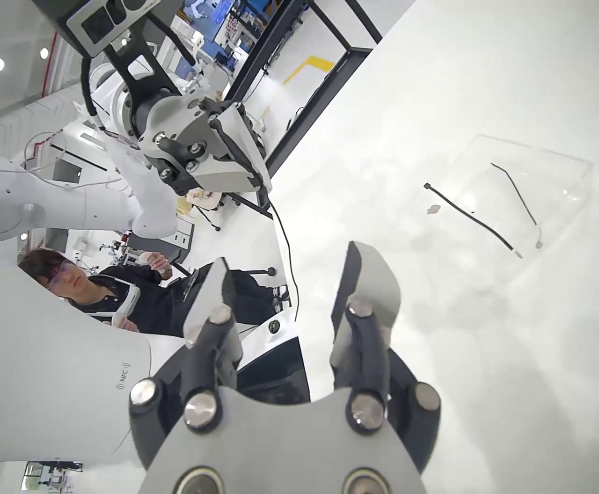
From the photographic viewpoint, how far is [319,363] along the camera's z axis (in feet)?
0.947

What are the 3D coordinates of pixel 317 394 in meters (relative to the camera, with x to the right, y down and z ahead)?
(0.034, 0.189, 0.272)

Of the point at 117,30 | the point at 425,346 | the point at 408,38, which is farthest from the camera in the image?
the point at 408,38

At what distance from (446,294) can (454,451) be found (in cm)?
12.5

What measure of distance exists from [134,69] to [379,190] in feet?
0.995

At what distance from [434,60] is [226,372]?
0.482 m

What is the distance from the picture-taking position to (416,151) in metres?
0.301

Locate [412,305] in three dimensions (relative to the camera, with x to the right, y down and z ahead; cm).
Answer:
(12.7, 6.9, 23.1)

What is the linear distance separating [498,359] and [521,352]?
0.055ft

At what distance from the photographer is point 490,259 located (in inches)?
7.67

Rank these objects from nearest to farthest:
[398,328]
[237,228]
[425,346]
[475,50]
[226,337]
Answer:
1. [226,337]
2. [425,346]
3. [398,328]
4. [475,50]
5. [237,228]

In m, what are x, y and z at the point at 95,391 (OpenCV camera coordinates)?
(-0.276, 0.217, 0.306)

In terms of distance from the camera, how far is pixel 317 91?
931mm

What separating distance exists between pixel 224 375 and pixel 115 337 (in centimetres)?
42.4

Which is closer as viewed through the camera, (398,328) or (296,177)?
(398,328)

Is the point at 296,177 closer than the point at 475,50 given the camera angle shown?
No

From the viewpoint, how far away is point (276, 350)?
687 mm

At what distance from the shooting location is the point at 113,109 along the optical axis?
0.210 metres

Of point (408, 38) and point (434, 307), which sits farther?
point (408, 38)

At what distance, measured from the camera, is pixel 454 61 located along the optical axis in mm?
302

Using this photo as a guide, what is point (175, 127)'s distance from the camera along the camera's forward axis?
16.7 centimetres

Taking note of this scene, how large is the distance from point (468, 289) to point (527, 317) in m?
0.046

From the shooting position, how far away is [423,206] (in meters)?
0.265
